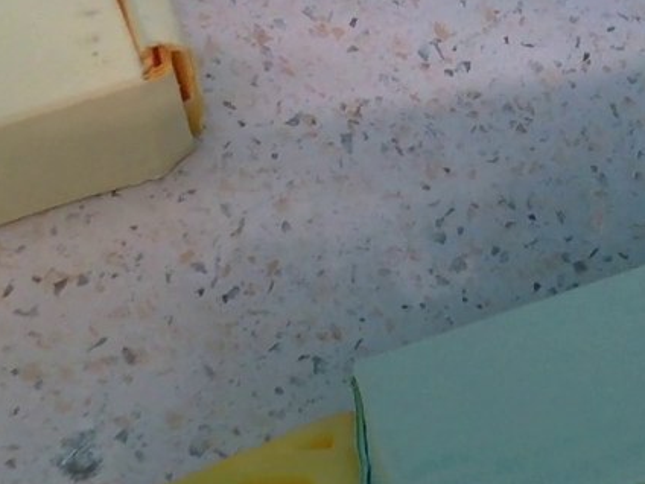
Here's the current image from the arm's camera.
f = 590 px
The distance from the camera to the green wall seen at 612,396 is seventy-one millimetres.
The distance from the camera to the spot at pixel 636,17 is one hundred thirty-eight millimetres.
The distance from the camera to the spot at pixel 577,437 is sixty-seven millimetres.
The distance from the camera to the spot at pixel 435,250 is one hundred twenty-seven millimetres.
